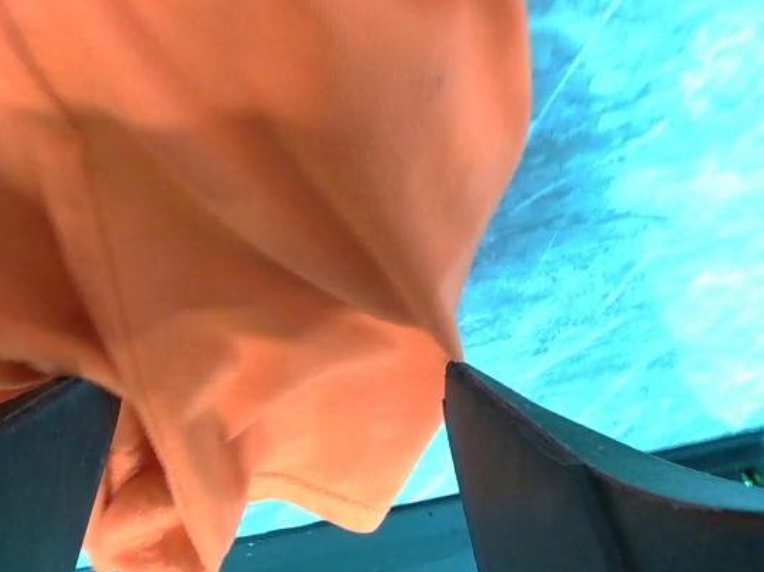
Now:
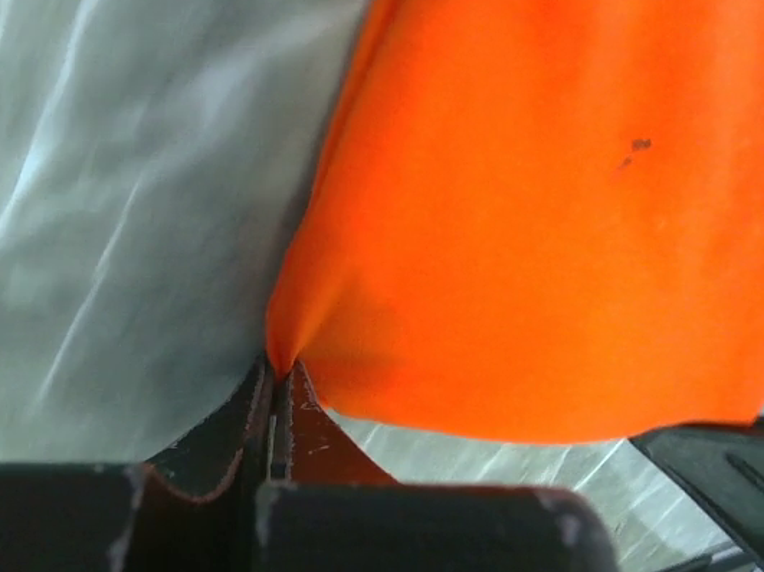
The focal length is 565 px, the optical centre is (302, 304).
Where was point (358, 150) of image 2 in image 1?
out of view
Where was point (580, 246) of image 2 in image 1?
out of view
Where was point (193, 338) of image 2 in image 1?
out of view
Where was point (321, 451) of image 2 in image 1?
on the gripper
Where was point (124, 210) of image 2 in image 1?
out of view
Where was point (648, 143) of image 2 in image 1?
out of view
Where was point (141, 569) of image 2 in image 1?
on the gripper
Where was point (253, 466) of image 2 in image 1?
on the gripper
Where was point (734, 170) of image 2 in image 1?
out of view
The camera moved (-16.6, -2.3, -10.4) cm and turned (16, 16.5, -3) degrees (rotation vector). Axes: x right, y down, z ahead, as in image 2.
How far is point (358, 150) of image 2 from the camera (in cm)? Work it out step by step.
Match in image 1: out of view, so can't triangulate
Estimated depth ≈ 12.7 cm
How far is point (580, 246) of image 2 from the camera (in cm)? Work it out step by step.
Match in image 1: out of view, so can't triangulate
Estimated depth ≈ 16.3 cm
